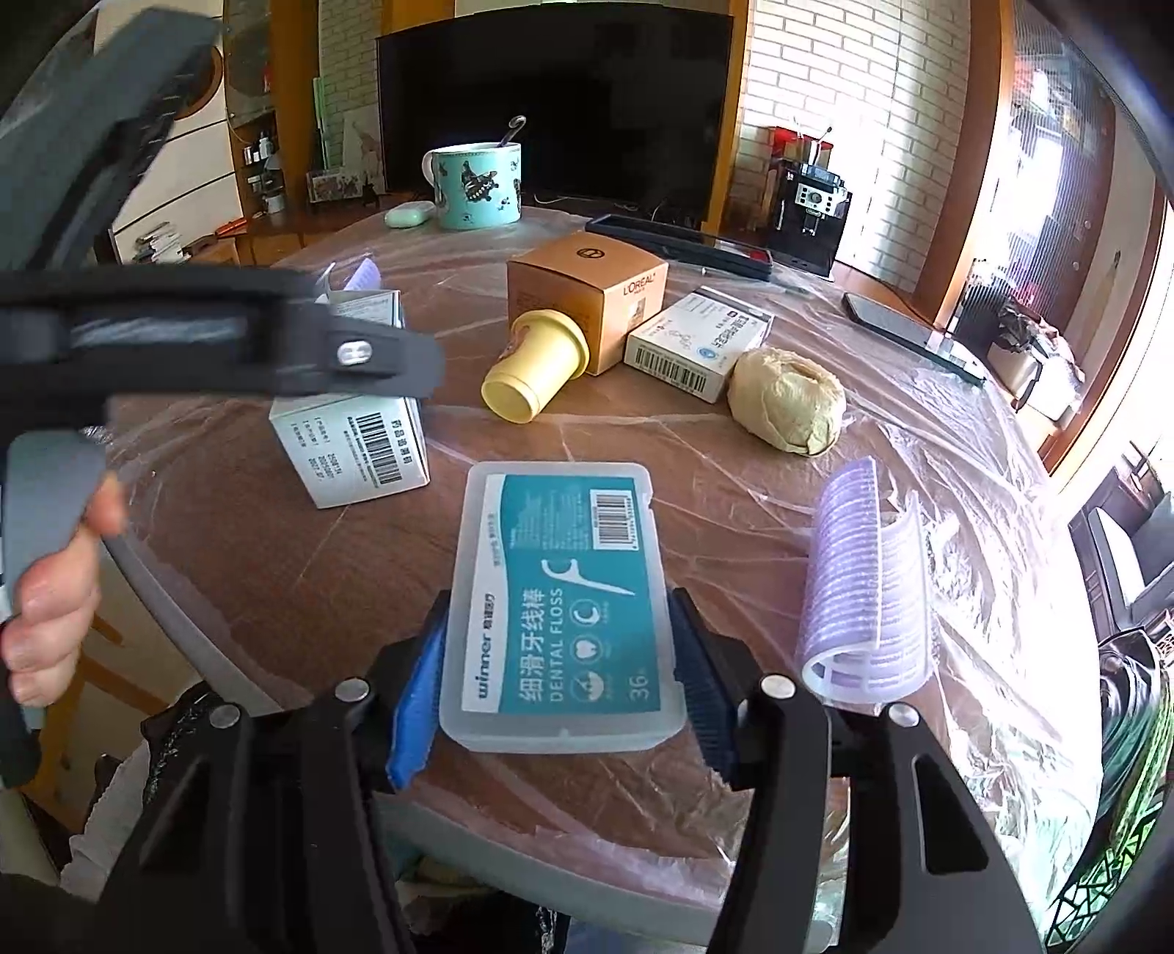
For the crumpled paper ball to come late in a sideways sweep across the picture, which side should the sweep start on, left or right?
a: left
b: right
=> a
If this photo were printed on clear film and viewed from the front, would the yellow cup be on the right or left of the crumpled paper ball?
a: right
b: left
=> b
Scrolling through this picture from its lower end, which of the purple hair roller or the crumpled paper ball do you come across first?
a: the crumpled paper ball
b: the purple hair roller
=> b
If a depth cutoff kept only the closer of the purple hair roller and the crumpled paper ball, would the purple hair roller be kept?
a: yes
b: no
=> a
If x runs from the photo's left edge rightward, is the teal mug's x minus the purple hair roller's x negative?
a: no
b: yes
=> b
